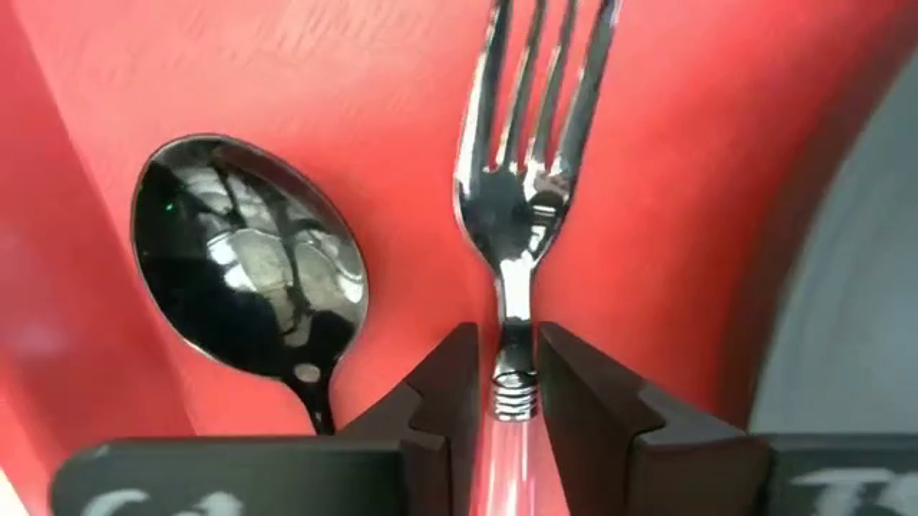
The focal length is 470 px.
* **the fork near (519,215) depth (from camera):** 9.7 cm
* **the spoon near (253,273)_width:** 4.6 cm
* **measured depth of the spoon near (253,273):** 8.4 cm
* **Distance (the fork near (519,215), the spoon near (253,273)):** 5.3 cm
